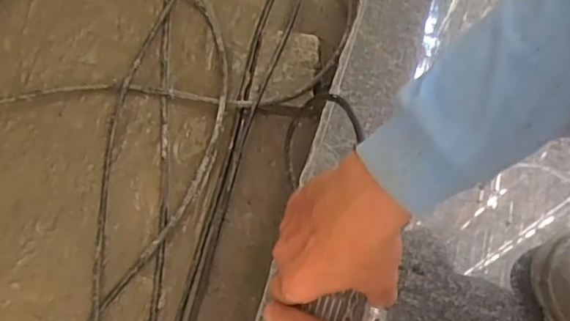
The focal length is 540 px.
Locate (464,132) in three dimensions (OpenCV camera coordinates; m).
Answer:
(0.099, -0.015, 0.296)

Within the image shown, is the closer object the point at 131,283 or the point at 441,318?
the point at 441,318

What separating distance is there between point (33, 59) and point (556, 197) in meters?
0.788

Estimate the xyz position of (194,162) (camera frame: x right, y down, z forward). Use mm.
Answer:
(-136, 3, 813)

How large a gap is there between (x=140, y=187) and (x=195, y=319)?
208mm

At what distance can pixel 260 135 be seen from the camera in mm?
824

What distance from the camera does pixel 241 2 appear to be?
91.7 centimetres

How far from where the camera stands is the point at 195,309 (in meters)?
0.716

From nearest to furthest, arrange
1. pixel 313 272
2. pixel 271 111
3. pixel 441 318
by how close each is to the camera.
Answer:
pixel 313 272 < pixel 441 318 < pixel 271 111

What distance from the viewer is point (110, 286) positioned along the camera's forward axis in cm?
72.5

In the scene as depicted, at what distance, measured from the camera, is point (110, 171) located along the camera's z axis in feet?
2.614

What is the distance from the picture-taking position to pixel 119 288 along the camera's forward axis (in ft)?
2.379

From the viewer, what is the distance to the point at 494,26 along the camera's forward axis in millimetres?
297

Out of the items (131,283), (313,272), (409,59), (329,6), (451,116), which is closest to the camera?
(451,116)

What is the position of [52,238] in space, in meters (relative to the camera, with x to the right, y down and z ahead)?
(-0.327, 0.110, 0.759)

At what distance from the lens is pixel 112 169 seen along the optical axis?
0.797m

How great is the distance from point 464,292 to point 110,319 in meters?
0.449

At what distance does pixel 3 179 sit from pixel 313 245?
0.615 m

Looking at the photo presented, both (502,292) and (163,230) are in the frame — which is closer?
(502,292)

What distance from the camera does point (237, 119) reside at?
840 millimetres

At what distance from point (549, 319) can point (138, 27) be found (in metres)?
0.734

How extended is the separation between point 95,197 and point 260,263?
0.846ft
